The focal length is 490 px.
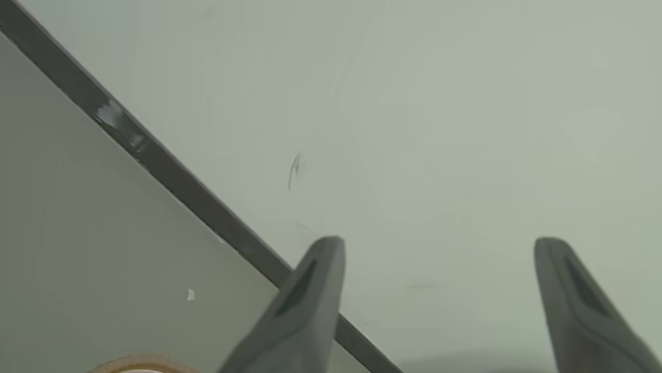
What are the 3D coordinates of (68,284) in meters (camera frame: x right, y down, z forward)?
(-0.265, 0.101, 0.565)

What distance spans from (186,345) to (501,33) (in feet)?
1.686

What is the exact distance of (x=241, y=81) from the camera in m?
0.621

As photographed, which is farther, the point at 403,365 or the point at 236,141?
the point at 403,365

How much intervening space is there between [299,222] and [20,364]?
0.334m

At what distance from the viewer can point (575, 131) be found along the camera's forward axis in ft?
1.738

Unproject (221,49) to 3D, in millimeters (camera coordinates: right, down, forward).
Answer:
(-124, -160, 608)

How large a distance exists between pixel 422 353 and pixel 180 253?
15.73 inches

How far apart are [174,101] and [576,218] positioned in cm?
53.5

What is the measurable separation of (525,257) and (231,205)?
0.417 meters

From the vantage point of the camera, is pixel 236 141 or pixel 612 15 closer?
pixel 612 15

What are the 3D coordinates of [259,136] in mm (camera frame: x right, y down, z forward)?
(-87, -63, 653)

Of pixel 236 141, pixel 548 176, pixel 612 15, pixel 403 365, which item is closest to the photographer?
pixel 612 15

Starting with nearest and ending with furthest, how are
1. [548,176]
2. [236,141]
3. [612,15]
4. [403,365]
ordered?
1. [612,15]
2. [548,176]
3. [236,141]
4. [403,365]

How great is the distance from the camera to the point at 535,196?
586 mm

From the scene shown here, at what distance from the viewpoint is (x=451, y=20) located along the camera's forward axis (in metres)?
0.513

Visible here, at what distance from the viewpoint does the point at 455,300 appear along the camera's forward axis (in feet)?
2.323

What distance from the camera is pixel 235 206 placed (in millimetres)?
723

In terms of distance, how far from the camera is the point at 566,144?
21.28 inches

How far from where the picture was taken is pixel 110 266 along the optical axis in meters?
0.609

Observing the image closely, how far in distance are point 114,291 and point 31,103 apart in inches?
9.63

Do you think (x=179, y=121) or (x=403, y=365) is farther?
(x=403, y=365)

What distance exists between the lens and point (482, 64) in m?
0.525
